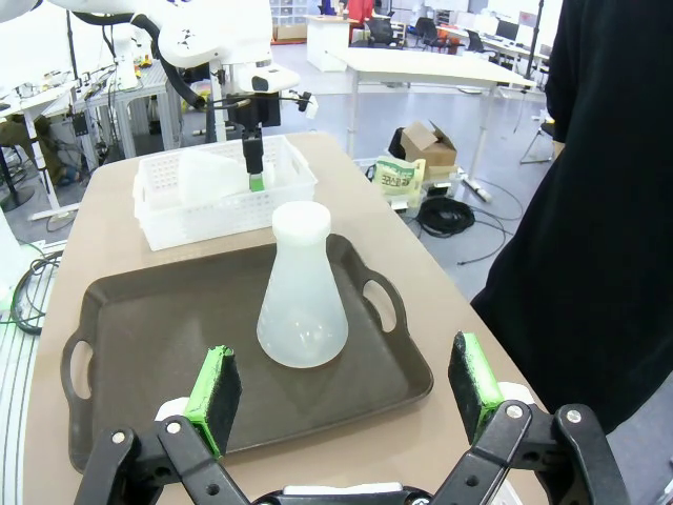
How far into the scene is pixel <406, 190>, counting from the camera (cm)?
Pixel <406, 190> sits about 203.5 centimeters away.
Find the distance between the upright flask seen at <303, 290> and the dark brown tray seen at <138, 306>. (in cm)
My estimate is 25.9 centimeters.
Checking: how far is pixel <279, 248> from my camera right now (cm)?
It's roughly 33.9 centimeters from the lens.
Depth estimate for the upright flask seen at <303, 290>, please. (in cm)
Roughly 35.3 centimeters from the viewpoint.
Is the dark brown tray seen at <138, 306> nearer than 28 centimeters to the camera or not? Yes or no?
No
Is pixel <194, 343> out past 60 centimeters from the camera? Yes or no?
No
